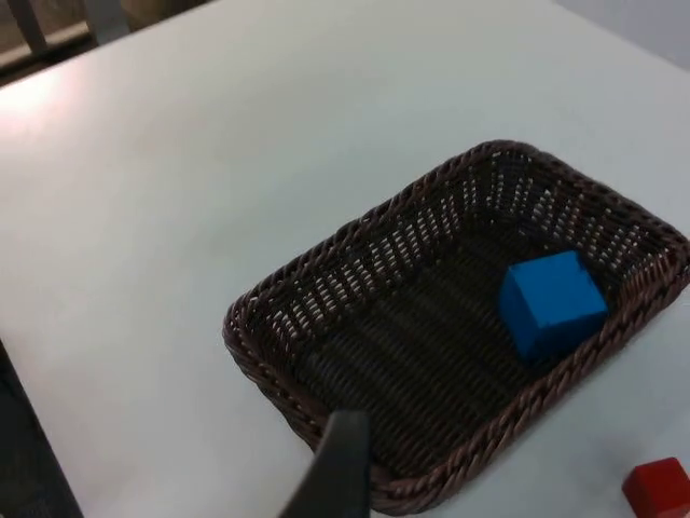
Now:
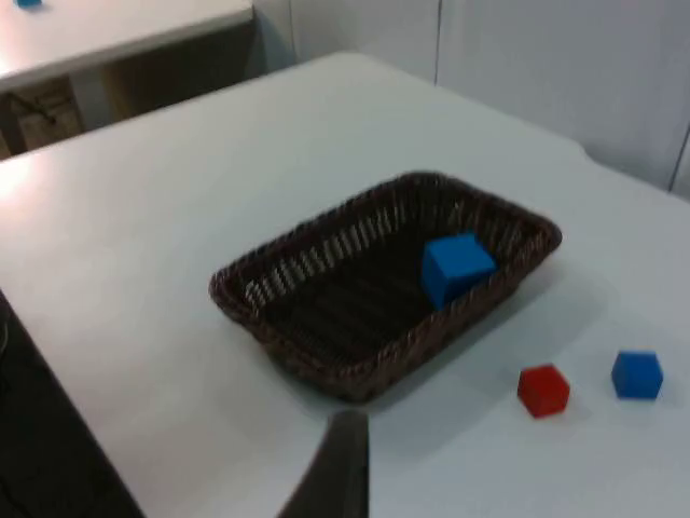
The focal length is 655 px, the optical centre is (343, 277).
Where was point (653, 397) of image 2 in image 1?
out of view
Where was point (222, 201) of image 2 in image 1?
[243, 161]
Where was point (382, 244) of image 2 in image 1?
[445, 241]
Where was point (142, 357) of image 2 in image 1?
[144, 402]
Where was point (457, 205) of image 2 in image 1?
[549, 192]
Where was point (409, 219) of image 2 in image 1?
[481, 204]
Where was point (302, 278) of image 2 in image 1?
[344, 297]
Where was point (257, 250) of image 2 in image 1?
[286, 269]
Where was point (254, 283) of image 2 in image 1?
[283, 312]
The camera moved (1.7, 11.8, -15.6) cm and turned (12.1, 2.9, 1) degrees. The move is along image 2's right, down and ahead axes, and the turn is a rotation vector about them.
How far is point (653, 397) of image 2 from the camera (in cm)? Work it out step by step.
Same point in image 1: out of view, so can't triangulate
Estimated depth ≈ 54.0 cm
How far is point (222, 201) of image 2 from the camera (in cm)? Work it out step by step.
Same point in image 1: (243, 161)
Lens distortion: small
Without the rotation = (243, 161) rotated by (-12.1, -2.9, -1) degrees = (210, 302)
Disparity in y = 302 - 201 = 101 px
Pixels from centre = 302 - 277 = 25 px
Depth = (focal length * move down - pixels from centre * move ahead) / disparity = (655 * 11.8 - 25 * (-15.6)) / 101 = (7729 - (-390)) / 101 = 8119 / 101 = 80.4 cm
